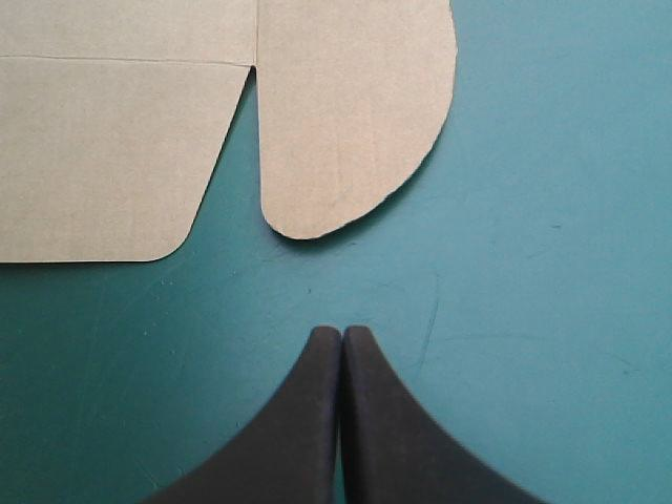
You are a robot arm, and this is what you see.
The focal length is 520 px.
<question>What's the depth to point (382, 444)? (Unit: centimetres)</question>
<answer>7cm</answer>
<question>What distance separates point (376, 466) from the camera? (Unit: centimetres)</question>
<answer>7cm</answer>
<question>What's the straight distance from point (236, 445) over to point (382, 444)? (Unit: centimetres)</question>
<answer>2cm</answer>
<question>Which one's further back, point (265, 457) or point (344, 359)?</question>
<answer>point (344, 359)</answer>
